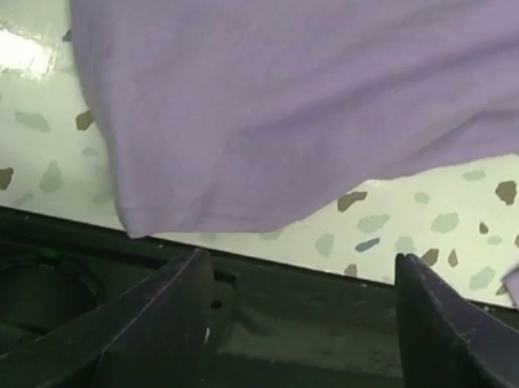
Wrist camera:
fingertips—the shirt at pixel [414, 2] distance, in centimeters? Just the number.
20.0
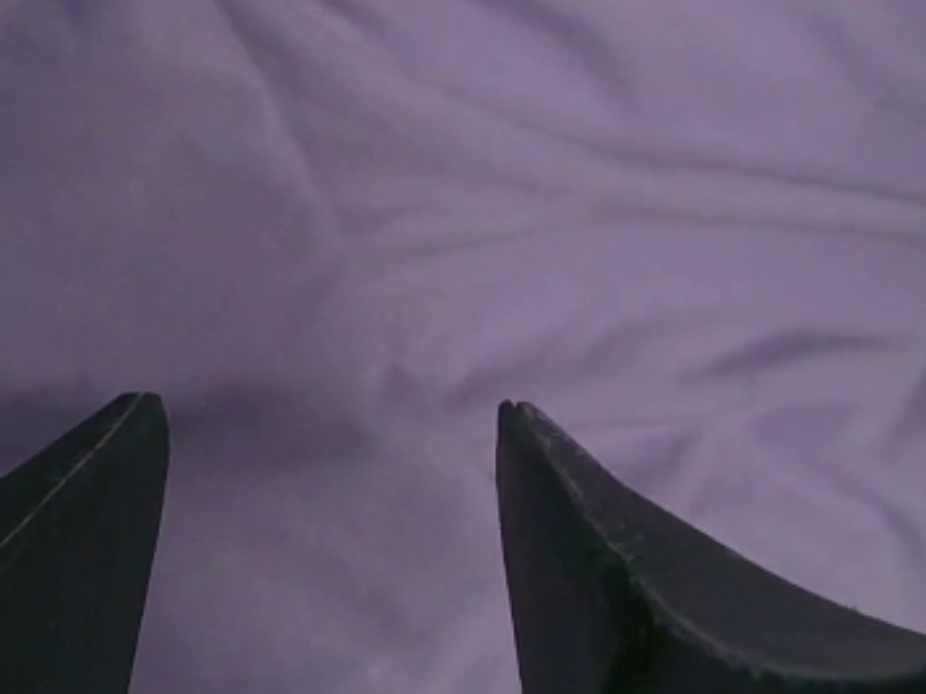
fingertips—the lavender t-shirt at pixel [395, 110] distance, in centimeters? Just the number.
7.6
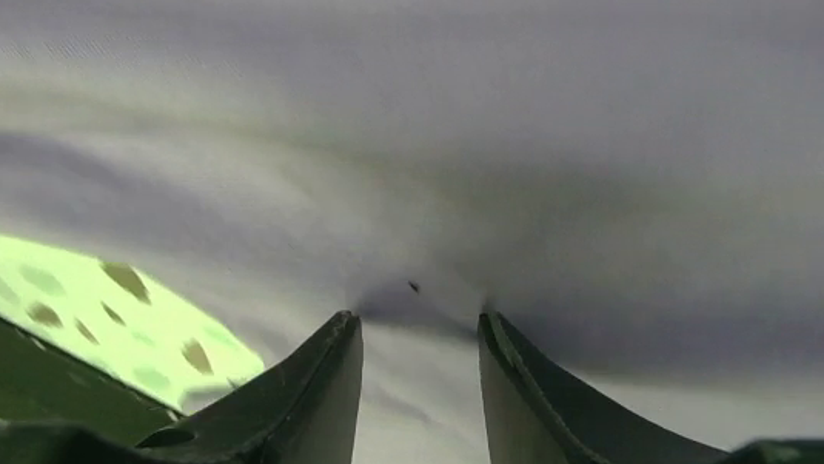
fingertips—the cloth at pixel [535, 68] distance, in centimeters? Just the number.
6.9
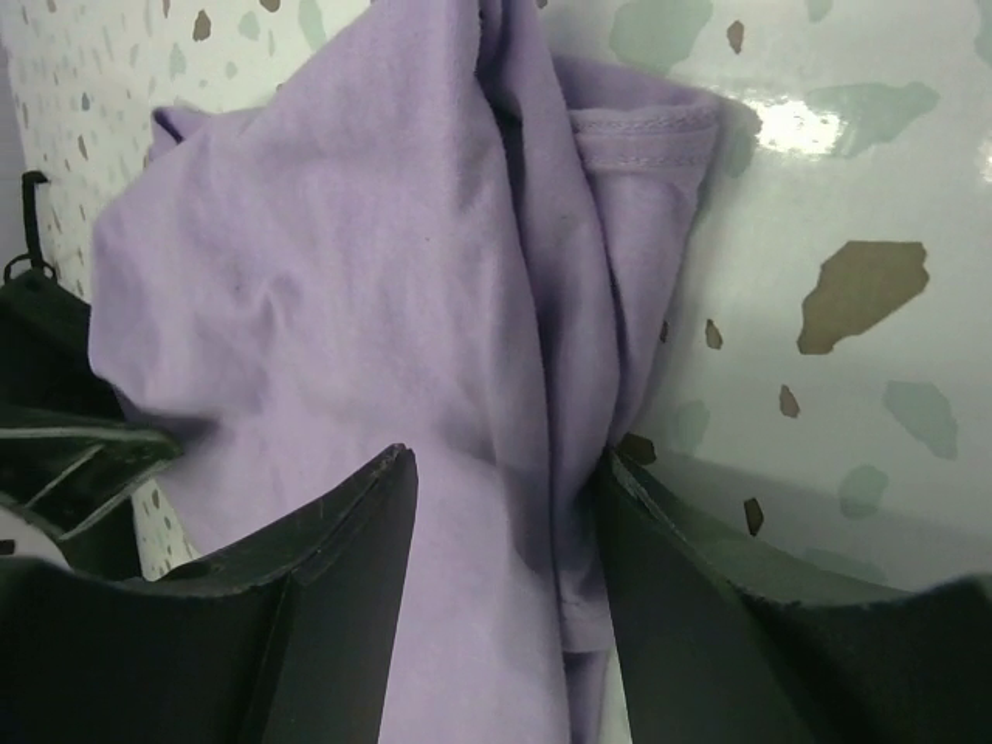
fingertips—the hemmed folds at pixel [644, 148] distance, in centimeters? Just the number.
7.6
